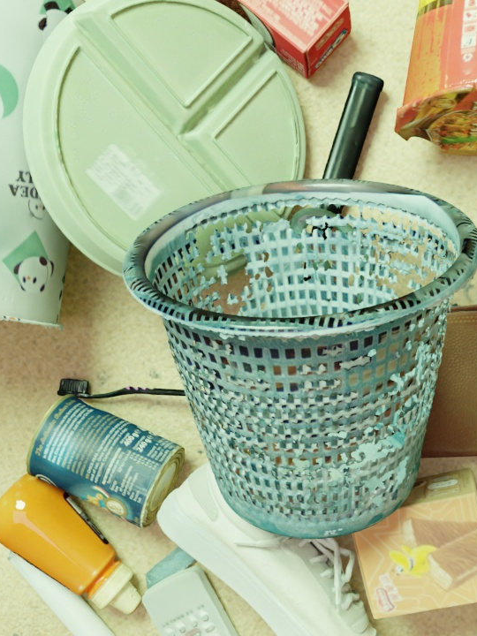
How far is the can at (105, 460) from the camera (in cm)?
67.8
